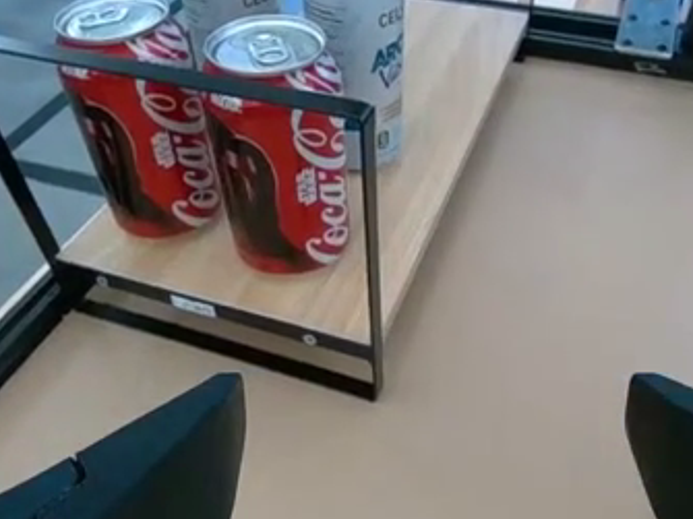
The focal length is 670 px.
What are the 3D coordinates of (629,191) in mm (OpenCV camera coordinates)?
(212, -51, 491)

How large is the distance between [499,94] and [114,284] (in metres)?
0.375

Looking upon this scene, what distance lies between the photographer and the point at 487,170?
0.515m

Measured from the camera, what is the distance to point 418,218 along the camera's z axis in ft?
1.344

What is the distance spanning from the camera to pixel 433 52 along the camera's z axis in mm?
559

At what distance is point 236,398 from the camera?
10.1cm

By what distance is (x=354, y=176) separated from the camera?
1.219 feet

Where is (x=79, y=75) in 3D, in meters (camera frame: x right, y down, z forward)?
(-0.126, -0.087, 0.326)

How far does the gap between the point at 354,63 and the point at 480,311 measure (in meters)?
0.166

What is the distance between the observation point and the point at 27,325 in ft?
1.324

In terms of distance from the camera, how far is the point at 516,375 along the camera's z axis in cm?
37.7

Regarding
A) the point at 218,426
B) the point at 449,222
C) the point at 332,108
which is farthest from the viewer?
the point at 449,222

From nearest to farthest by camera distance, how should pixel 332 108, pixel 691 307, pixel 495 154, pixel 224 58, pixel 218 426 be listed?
pixel 218 426, pixel 332 108, pixel 224 58, pixel 691 307, pixel 495 154

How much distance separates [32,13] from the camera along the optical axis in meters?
2.802

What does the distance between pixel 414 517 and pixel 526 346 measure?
0.417 ft

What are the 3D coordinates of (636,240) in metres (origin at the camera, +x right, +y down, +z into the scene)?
(0.200, -0.013, 0.452)

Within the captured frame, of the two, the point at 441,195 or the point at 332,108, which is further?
the point at 441,195

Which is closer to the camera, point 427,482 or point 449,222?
point 427,482

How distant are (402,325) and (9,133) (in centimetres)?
204.8

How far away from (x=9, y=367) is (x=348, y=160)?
0.229 m

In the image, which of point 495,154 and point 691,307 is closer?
point 691,307

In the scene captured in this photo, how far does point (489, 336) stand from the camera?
399 mm

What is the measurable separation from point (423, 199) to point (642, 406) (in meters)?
0.327
